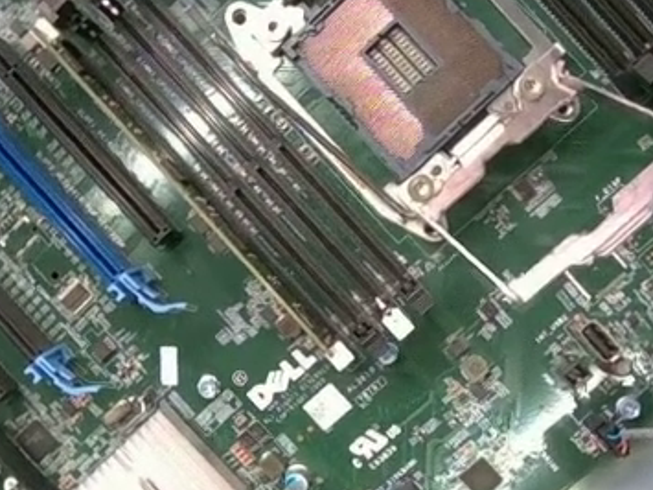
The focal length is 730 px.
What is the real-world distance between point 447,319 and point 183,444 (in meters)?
0.098

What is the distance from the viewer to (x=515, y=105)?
236 millimetres

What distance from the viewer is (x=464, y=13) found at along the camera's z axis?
0.240 metres

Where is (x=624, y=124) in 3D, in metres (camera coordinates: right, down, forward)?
(0.095, -0.038, 0.239)

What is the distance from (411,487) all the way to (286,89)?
139mm

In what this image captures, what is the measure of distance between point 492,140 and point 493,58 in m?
0.027

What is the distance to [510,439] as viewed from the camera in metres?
0.241

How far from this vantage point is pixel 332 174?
244 mm

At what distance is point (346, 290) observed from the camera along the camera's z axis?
0.243 meters

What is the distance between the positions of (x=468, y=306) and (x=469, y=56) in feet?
0.263

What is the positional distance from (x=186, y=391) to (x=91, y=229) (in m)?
0.064

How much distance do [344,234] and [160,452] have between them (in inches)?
3.76

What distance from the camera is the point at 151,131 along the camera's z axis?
0.244 metres

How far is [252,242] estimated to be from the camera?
0.802 feet

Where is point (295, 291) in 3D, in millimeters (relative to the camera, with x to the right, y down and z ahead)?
(-10, 16, 241)

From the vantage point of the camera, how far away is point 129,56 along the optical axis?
0.248m

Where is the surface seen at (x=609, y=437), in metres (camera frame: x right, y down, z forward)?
(0.088, 0.060, 0.223)

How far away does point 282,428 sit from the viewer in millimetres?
245
